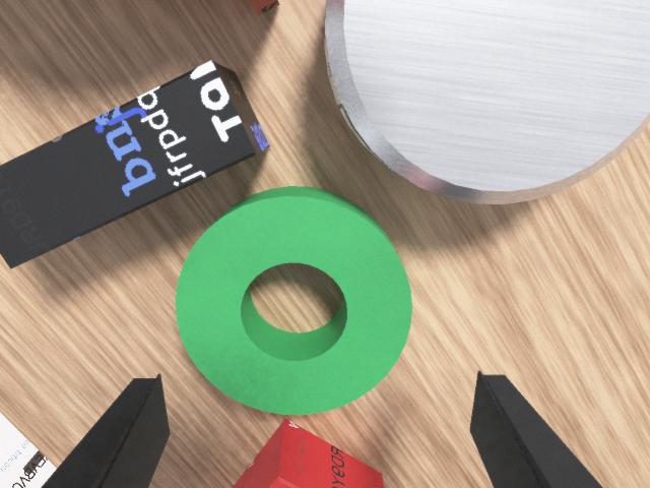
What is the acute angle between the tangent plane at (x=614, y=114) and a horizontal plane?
0°
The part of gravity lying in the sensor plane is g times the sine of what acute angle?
16°
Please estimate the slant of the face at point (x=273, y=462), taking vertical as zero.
0°
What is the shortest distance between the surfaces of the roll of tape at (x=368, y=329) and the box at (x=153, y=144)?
1 centimeter
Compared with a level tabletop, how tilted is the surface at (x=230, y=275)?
0°
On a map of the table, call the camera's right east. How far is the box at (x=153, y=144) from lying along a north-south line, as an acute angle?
67°
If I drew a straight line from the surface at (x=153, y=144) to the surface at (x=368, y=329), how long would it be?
8 centimeters
